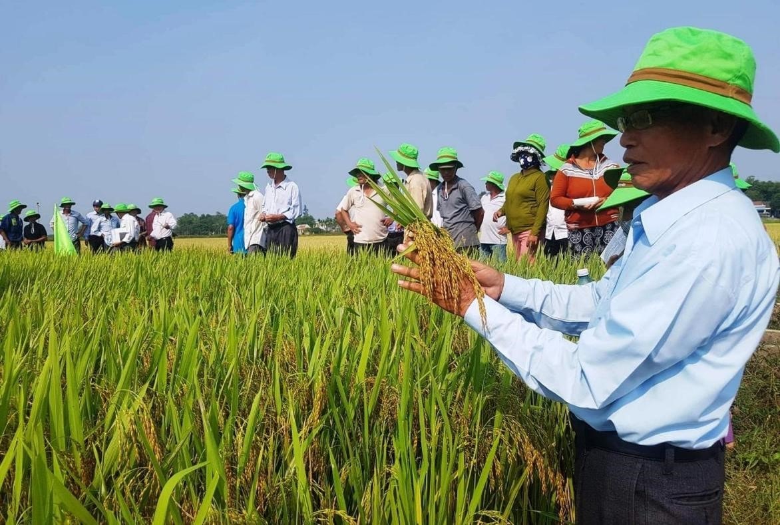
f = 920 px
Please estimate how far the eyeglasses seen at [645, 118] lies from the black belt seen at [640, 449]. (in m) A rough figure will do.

Going straight from the eyeglasses seen at [645, 118] to the black belt seen at [640, 449] covers 0.6 m.

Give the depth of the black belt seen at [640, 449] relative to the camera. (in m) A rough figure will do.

In camera coordinates, the black belt seen at [640, 449] has a depth of 1.7 m.

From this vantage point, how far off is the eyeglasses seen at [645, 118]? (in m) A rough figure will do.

The camera is separated from the eyeglasses seen at [645, 118] by 1.7 m.

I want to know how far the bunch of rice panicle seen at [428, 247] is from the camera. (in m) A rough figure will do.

The camera is separated from the bunch of rice panicle seen at [428, 247] by 1.8 m.

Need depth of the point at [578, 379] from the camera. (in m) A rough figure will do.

The distance from the camera to the point at [578, 379] is 1.6 m.

